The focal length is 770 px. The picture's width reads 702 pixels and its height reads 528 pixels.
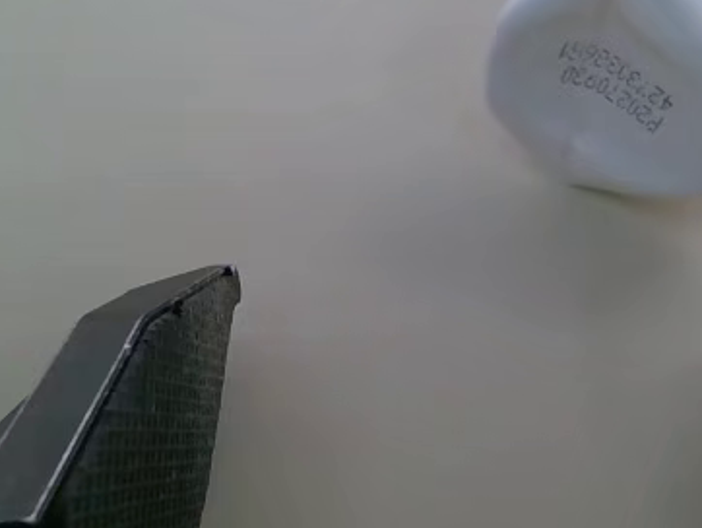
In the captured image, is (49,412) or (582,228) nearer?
(49,412)

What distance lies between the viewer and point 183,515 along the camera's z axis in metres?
0.08

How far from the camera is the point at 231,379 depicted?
98mm

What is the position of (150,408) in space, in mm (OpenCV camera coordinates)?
(-18, 13, 73)

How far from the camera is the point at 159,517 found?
7.4cm

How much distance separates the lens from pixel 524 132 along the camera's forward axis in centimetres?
12.8

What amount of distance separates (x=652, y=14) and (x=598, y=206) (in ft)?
0.11

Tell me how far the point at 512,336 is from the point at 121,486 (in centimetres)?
6.1

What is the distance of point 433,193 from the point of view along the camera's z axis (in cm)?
13.0

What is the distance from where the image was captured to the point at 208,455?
0.09m

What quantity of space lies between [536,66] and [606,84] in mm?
11

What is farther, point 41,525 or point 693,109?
point 693,109

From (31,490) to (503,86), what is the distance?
0.09 meters

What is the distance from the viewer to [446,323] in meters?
0.11

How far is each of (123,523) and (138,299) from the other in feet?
0.08

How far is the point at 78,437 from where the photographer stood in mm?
63

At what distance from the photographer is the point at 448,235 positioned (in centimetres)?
12.4

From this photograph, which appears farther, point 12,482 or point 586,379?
point 586,379

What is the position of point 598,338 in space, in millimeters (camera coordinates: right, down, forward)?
(36, 11, 109)

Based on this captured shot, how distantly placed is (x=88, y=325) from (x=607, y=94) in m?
0.08

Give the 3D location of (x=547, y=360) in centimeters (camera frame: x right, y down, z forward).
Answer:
(2.8, 1.4, 10.6)
